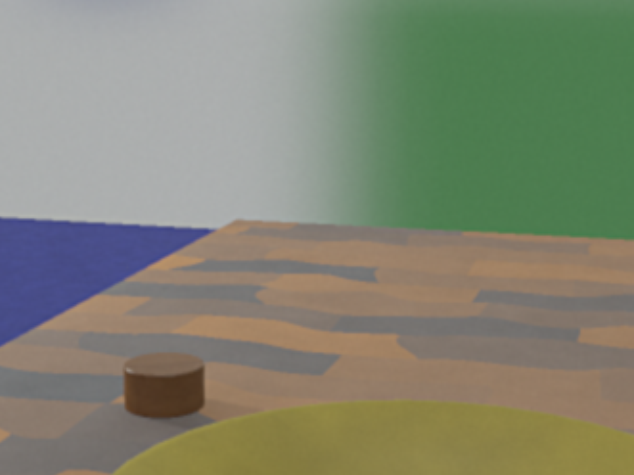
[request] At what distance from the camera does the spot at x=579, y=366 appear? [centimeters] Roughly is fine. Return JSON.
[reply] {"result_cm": 67}
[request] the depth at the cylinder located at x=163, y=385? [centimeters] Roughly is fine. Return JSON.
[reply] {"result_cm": 58}
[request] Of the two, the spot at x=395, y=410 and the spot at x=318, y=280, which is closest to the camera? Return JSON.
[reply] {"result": "spot at x=395, y=410"}
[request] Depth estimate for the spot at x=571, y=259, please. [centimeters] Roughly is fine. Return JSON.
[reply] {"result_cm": 93}
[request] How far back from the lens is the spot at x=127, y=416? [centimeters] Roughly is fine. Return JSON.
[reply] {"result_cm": 59}
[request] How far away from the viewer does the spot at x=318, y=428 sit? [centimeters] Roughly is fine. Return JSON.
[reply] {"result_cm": 52}
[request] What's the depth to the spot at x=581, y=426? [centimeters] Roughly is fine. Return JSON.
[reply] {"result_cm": 51}
